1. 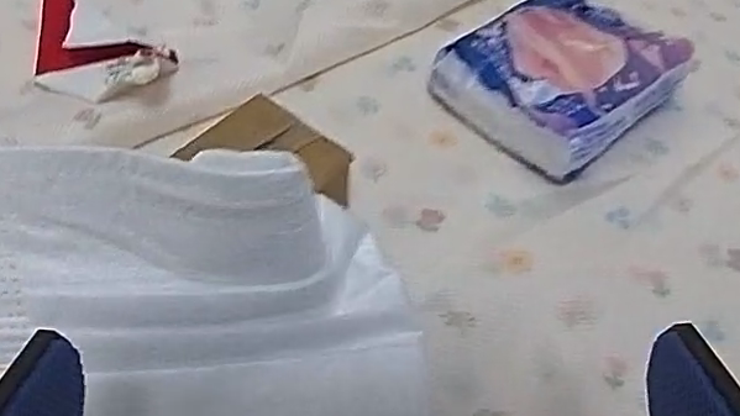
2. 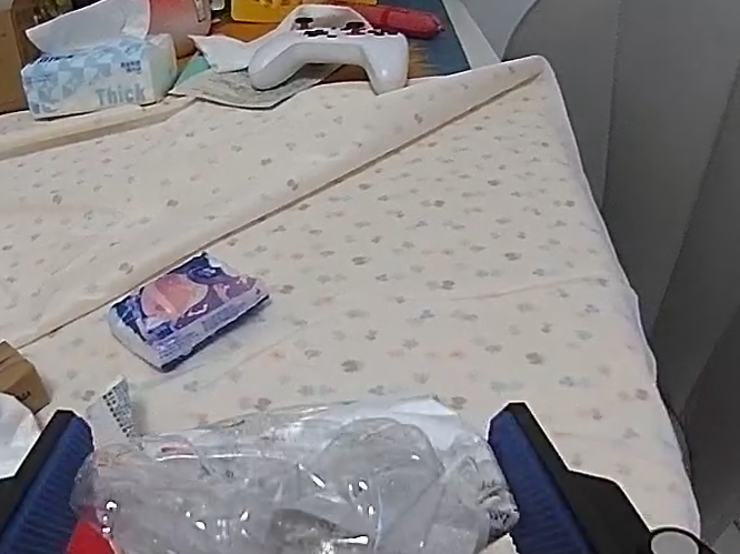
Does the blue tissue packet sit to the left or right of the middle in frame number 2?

Left

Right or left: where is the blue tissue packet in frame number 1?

Right

